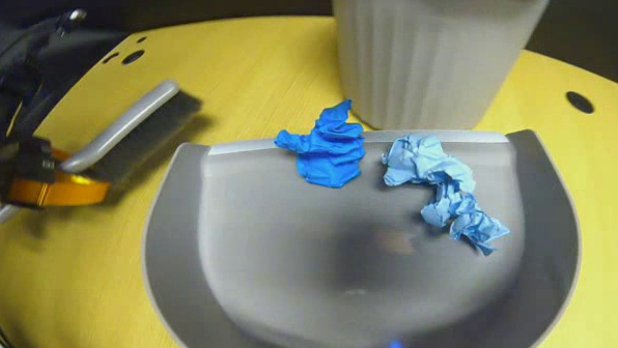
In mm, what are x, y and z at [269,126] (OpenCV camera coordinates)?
(-49, -66, 399)

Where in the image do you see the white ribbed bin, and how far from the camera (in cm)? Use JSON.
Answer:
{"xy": [431, 29], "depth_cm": 21.4}

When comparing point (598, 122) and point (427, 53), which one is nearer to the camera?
point (427, 53)

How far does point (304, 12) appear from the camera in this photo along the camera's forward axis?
589mm

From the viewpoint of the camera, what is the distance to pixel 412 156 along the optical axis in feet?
0.581

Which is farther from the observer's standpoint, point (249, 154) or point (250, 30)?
point (250, 30)

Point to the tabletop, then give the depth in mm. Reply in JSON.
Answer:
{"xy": [579, 103], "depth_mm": 372}

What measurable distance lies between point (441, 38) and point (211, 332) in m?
0.258

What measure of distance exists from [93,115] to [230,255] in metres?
0.522

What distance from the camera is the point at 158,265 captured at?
140 millimetres

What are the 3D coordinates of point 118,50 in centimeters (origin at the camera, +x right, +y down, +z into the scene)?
(-48.0, -37.8, 67.9)

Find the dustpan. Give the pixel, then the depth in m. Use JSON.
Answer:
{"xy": [354, 293], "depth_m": 0.154}

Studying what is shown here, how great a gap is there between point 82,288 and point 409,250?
37.0 cm

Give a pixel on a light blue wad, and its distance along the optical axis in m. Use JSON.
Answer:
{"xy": [452, 192], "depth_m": 0.168}

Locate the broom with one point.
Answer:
(131, 133)

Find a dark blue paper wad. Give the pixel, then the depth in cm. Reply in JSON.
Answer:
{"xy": [325, 150], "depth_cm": 18.7}

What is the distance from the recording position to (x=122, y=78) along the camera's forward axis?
0.569 metres

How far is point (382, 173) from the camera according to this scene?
0.619ft

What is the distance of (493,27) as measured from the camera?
0.196 m

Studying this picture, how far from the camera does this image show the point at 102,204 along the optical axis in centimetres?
37.2

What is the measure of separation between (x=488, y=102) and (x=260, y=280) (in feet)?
0.911

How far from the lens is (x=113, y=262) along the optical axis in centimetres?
32.0

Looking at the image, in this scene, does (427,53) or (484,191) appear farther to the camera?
(427,53)
